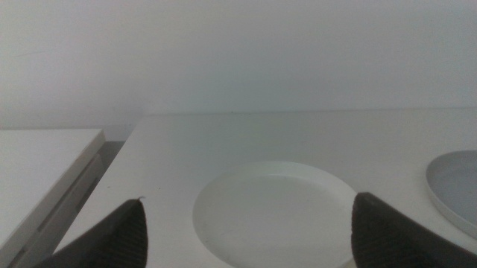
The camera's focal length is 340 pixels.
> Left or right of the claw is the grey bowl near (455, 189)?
right
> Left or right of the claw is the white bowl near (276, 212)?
right
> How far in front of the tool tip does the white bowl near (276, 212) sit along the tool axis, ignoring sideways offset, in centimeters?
21.7
